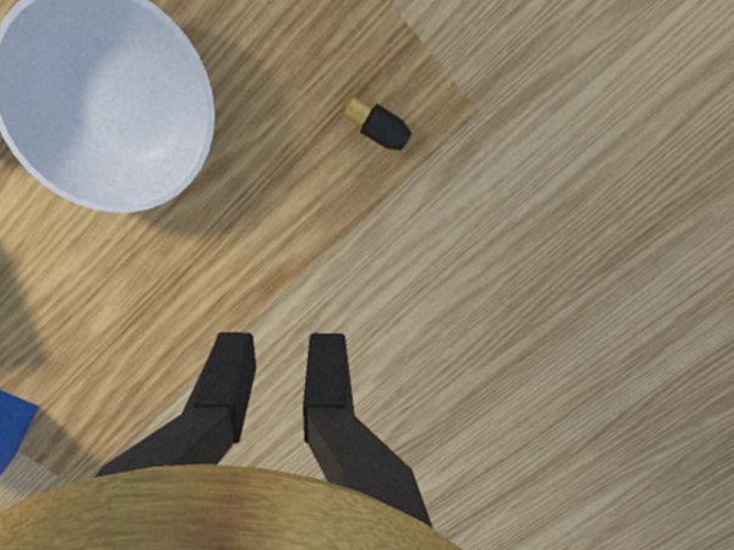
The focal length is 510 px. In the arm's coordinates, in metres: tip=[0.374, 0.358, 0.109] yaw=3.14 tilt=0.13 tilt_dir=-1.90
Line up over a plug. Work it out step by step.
Plug: at (378, 124)
Where the gripper would land: (300, 209)
Error right in the image ≈ 0.040 m
Error up in the image ≈ 0.047 m
Image right, in the arm's axes = (cos(yaw), sin(yaw)) = (cos(3.14), sin(3.14)) = (-1.000, 0.002)
Image up, in the arm's axes = (-sin(yaw), cos(yaw)) = (-0.002, -1.000)
Move = error right × image right + error up × image up = 0.040 × (-1.000, 0.002) + 0.047 × (-0.002, -1.000) = (-0.040, -0.047) m
Target = tip + move = (0.374, 0.358) + (-0.040, -0.047) = (0.334, 0.311) m
Distance to move = √((-0.040)² + (-0.047)²) = 0.062 m
Lined up already (within 0.02 m)? 0.062 ≥ 0.02, so no
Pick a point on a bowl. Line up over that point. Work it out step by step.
Bowl: at (101, 97)
Where the gripper would land: (300, 209)
Error right in the image ≈ -0.098 m
Error up in the image ≈ 0.058 m
Image right, in the arm's axes = (cos(yaw), sin(yaw)) = (cos(3.14), sin(3.14)) = (-1.000, 0.002)
Image up, in the arm's axes = (-sin(yaw), cos(yaw)) = (-0.002, -1.000)
Move = error right × image right + error up × image up = -0.098 × (-1.000, 0.002) + 0.058 × (-0.002, -1.000) = (0.098, -0.058) m
Target = tip + move = (0.374, 0.358) + (0.098, -0.058) = (0.472, 0.300) m
Distance to move = √(0.098² + (-0.058)²) = 0.114 m
Lined up already (within 0.02 m)? 0.114 ≥ 0.02, so no
